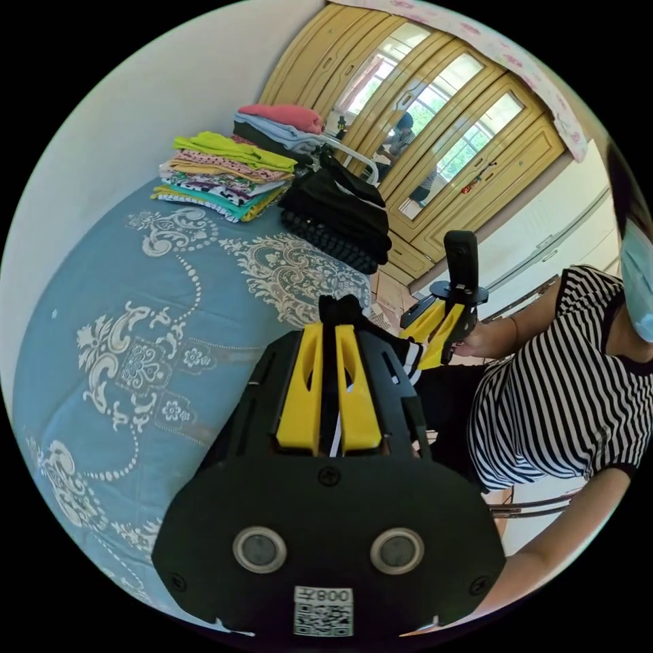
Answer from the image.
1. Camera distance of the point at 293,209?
67.0 cm
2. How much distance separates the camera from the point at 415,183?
129.5 cm
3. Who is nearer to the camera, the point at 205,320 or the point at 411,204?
the point at 205,320
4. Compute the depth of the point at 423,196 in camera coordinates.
140.1 cm
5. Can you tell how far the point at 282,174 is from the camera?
65.2 cm
